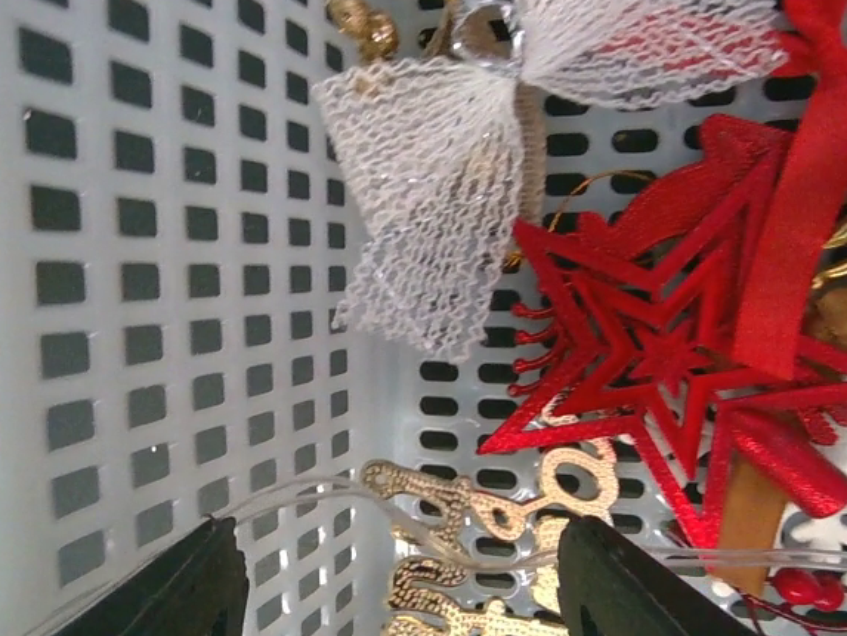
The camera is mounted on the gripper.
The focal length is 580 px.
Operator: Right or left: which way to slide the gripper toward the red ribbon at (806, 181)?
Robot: With the gripper as reference, the red ribbon at (806, 181) sits to the right.
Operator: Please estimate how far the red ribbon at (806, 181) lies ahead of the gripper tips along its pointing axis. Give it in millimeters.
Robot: Projected onto the approach axis, the distance from the fingertips to the red ribbon at (806, 181) comes to 53 millimeters.
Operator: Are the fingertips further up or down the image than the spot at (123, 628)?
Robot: The fingertips are further up in the image.
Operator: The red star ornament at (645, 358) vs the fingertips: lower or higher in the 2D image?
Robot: In the 2D image, the red star ornament at (645, 358) appears higher than the fingertips.
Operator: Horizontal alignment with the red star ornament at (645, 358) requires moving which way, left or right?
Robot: To grasp the red star ornament at (645, 358), the jaws have to slide right.
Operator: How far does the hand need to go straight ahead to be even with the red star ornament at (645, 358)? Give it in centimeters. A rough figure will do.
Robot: Depth-wise, along the approach, the red star ornament at (645, 358) lies in front of the fingers by 5 centimeters.
